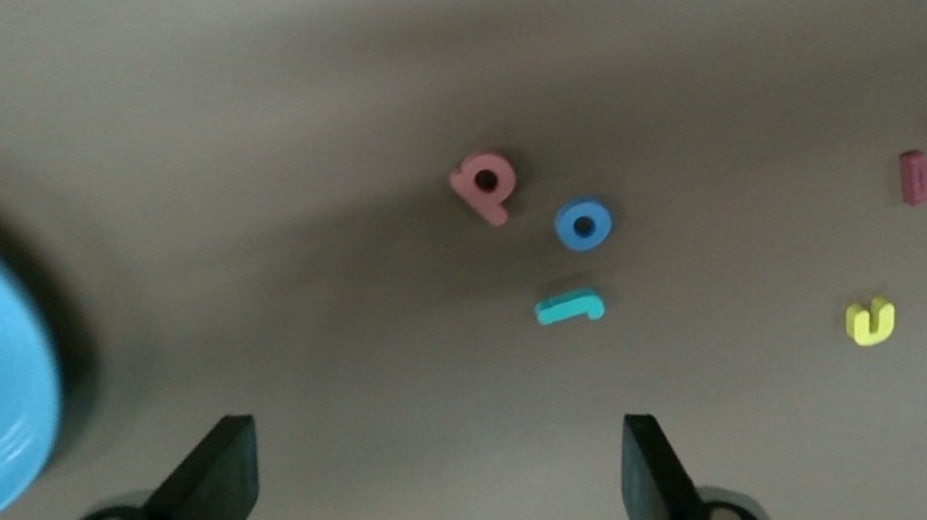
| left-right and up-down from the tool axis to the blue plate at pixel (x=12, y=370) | 20 centimetres to the left, 3 centimetres down. |
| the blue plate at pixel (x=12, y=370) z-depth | 28 centimetres. |
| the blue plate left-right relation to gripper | Left. |
